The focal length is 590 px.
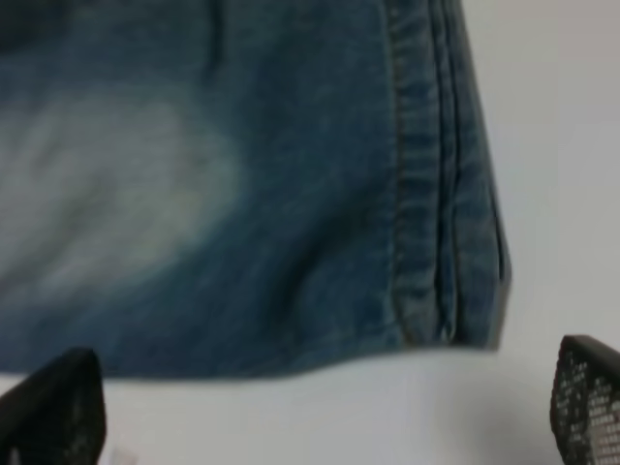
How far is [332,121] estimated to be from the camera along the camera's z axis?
0.26m

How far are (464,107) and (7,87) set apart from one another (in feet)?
0.71

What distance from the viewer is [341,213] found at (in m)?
0.25

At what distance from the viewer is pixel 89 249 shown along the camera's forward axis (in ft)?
0.90

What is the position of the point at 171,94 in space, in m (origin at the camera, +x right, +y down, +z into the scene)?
(-0.065, -0.064, 0.274)

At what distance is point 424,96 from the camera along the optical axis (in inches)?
9.91

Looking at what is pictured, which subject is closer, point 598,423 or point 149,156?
point 598,423

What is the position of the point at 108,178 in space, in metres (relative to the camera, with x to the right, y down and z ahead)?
(-0.096, -0.025, 0.279)

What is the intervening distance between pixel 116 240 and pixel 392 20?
0.520 ft

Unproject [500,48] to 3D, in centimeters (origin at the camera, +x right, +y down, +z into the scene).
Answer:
(7.8, -7.7, 24.8)

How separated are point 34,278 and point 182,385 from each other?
3.30 inches

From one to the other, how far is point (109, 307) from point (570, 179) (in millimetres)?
205

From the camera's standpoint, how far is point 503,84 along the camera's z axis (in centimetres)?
24.8

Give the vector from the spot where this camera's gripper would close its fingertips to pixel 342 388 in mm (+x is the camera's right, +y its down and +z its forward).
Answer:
(11, 39, 140)

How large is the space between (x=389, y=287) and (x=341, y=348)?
3.4cm

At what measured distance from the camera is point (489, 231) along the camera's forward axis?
24.5cm

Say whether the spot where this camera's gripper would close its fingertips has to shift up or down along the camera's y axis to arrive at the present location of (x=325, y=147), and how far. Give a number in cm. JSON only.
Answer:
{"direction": "up", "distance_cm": 6.7}

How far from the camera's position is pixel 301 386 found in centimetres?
26.4

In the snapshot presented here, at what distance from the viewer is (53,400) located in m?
0.10

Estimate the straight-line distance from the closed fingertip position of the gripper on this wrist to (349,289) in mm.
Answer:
133

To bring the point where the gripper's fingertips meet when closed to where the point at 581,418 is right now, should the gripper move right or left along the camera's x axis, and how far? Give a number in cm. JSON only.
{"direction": "right", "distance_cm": 5.1}

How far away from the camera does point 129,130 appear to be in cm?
27.8

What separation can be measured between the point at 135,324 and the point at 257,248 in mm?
65

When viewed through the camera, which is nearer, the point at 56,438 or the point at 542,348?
the point at 56,438
